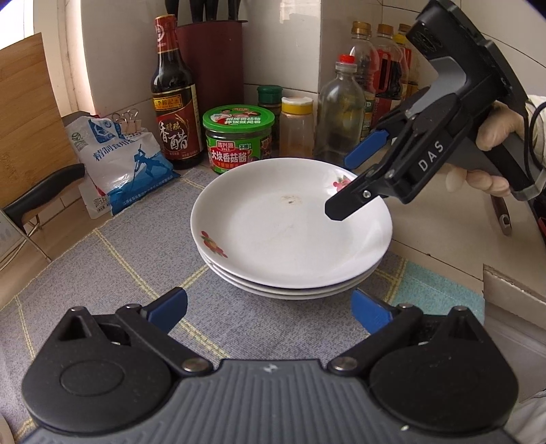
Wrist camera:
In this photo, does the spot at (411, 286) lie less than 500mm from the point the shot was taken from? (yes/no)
Yes
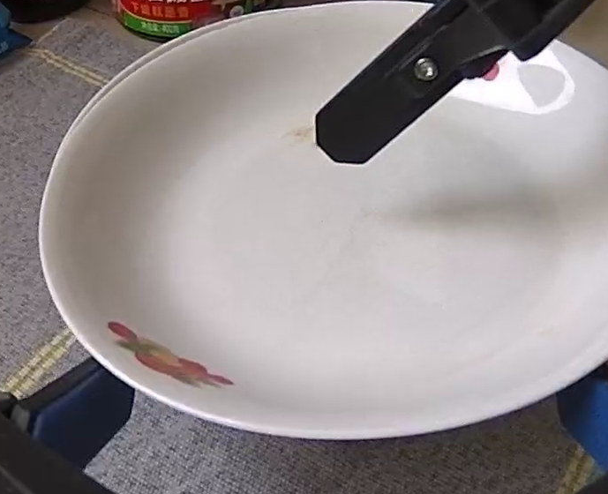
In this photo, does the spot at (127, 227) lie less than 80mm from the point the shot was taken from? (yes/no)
No
